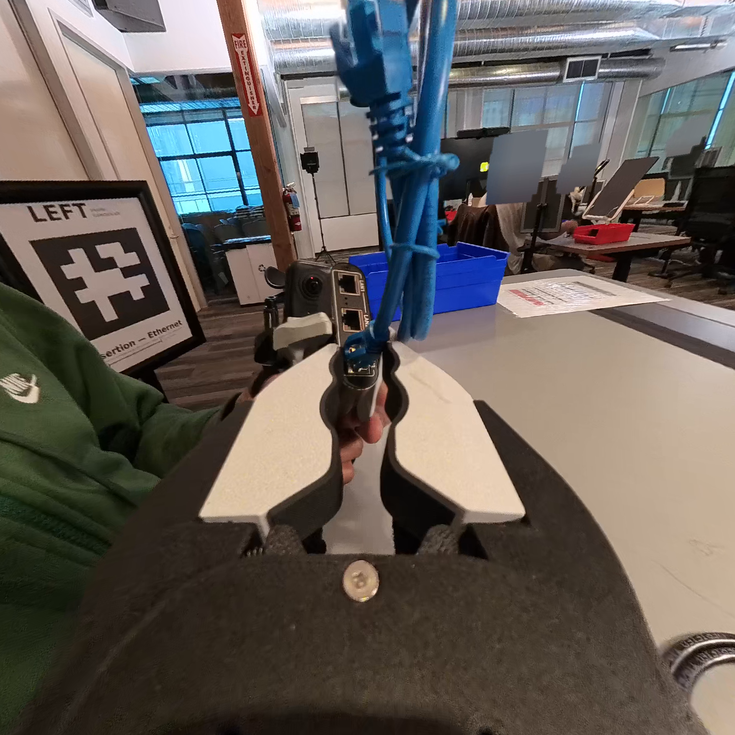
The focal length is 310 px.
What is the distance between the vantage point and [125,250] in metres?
0.525

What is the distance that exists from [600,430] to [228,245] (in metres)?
4.122

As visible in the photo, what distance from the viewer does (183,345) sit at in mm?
642

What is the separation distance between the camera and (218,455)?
0.252ft

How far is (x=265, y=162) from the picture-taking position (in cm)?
251.5

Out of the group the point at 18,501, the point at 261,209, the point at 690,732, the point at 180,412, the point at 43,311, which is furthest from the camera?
the point at 261,209

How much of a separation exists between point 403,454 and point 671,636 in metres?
0.217

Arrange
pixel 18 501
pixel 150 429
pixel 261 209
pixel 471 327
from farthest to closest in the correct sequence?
pixel 261 209
pixel 471 327
pixel 150 429
pixel 18 501

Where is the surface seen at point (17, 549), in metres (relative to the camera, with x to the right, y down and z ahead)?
(-0.171, 0.089, 0.150)

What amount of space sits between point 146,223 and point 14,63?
273.6cm

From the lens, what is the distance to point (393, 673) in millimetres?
41

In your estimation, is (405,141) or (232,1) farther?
(232,1)

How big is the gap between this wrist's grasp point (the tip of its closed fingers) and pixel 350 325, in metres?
0.026

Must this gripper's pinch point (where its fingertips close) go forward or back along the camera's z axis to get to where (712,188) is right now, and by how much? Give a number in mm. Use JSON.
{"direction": "forward", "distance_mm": 2623}

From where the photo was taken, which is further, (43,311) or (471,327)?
(471,327)

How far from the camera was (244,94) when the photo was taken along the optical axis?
2.305m

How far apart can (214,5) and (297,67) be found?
1357 millimetres

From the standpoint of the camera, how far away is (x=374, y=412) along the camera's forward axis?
0.646ft

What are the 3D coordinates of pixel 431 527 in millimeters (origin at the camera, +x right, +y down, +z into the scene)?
(14, 35, 68)

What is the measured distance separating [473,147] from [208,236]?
14.177 ft

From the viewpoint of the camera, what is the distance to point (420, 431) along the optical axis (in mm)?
83

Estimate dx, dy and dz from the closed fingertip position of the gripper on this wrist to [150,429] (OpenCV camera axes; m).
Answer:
(-0.247, 0.080, 0.209)

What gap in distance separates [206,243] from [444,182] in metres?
3.725

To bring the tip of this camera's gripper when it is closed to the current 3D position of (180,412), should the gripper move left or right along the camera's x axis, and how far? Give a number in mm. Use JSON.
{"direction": "left", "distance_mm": 239}

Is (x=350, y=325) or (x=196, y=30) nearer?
(x=350, y=325)

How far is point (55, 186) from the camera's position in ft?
1.426

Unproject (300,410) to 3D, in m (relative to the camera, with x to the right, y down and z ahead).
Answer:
(-0.020, 0.013, 0.090)
